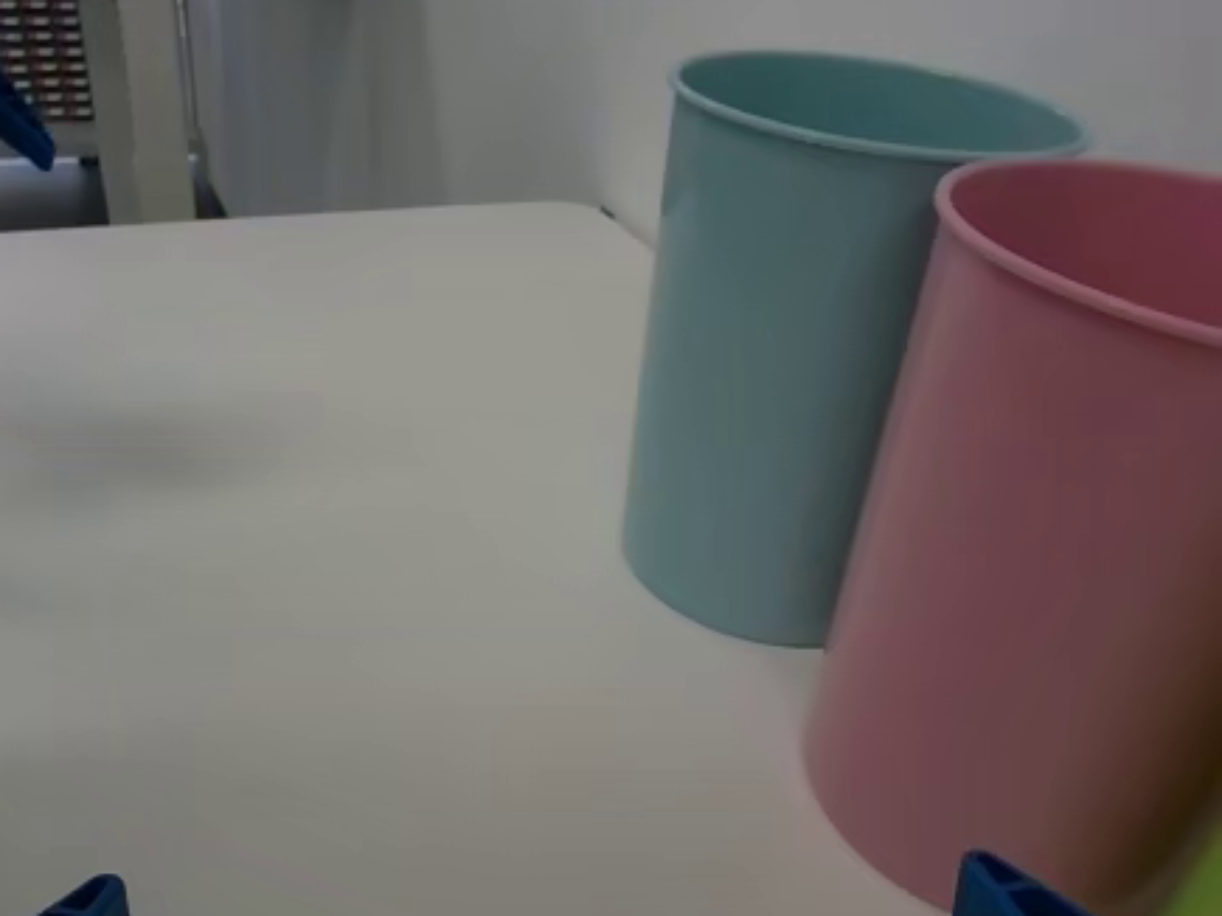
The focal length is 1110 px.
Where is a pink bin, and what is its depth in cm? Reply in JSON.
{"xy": [1057, 524], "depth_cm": 30.1}
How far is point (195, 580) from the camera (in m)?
0.506
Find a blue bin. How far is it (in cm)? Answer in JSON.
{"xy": [816, 338], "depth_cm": 41.2}
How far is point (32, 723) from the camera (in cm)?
42.6
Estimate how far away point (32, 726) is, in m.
0.424
